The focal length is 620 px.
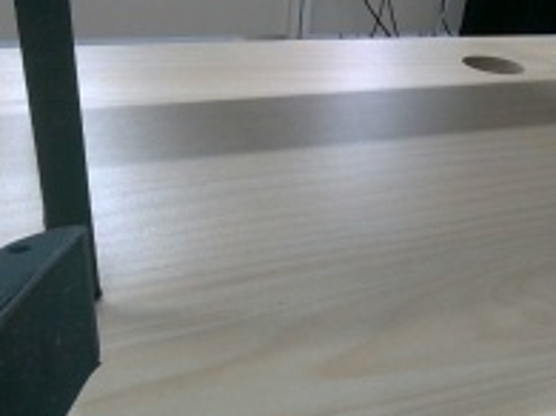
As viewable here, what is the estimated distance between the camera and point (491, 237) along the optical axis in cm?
21.5

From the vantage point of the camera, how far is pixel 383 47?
0.433m

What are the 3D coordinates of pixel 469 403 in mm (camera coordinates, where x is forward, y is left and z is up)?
(147, -46, -47)

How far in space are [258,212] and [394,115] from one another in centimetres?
12.4

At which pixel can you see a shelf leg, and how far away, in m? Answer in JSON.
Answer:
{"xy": [49, 66], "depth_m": 0.133}

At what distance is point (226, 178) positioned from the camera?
0.243 meters

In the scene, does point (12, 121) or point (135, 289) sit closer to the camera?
point (135, 289)

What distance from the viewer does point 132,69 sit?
0.355m

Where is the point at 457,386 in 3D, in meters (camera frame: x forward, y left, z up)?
(0.151, -0.045, -0.044)

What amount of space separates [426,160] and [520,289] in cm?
9.2

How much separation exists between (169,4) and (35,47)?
1.433 meters

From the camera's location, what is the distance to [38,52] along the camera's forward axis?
131mm

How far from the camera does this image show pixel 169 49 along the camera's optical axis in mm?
394

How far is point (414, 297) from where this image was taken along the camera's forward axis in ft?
0.598

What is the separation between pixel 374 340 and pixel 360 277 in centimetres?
2.8

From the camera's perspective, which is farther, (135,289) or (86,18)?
(86,18)

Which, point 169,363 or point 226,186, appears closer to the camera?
point 169,363

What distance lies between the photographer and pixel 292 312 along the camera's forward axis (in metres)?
0.173
